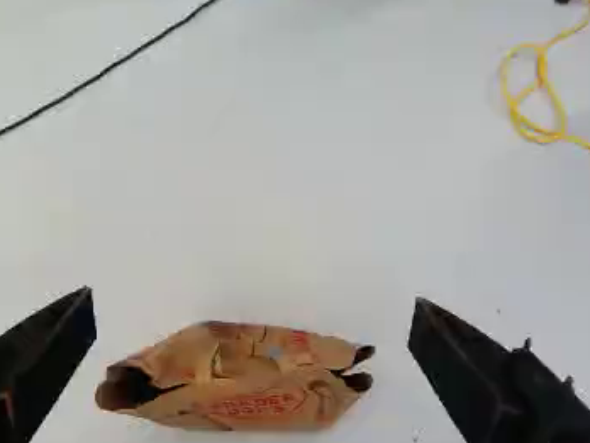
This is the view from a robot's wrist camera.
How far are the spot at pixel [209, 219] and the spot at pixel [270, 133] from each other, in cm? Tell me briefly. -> Around 27.1 centimetres, point to point.
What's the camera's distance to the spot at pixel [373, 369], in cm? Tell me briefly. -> Roughly 87.6 centimetres.
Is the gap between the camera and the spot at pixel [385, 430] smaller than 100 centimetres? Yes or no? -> Yes
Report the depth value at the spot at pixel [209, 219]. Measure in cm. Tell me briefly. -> Around 92.4 centimetres.
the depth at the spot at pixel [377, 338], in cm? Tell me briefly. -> 89.6 centimetres or so.
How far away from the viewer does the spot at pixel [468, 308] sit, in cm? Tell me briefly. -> 93.9 centimetres from the camera.
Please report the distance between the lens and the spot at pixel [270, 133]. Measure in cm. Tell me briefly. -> Roughly 101.2 centimetres.
